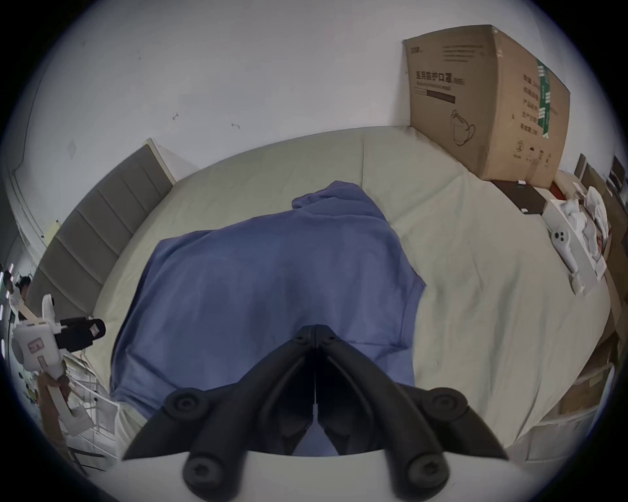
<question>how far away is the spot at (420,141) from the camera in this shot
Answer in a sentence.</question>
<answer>Looking through the camera, the spot at (420,141) is about 58.5 cm away.</answer>
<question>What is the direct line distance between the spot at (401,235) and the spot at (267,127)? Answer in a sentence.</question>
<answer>The spot at (401,235) and the spot at (267,127) sit about 90.0 cm from each other.</answer>
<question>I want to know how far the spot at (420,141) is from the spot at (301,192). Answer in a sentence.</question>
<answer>The direct distance between the spot at (420,141) and the spot at (301,192) works out to 56.0 cm.</answer>
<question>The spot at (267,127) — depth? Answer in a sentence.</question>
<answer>The spot at (267,127) sits 82.0 cm from the camera.</answer>
